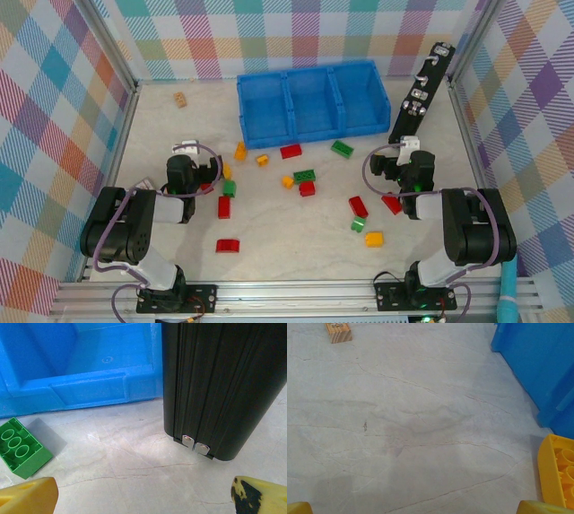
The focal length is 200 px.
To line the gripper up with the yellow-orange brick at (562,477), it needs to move 0.108 meters to the right.
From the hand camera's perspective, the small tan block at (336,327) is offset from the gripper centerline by 0.087 meters up.
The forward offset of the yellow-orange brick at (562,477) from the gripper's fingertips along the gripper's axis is 0.049 meters.
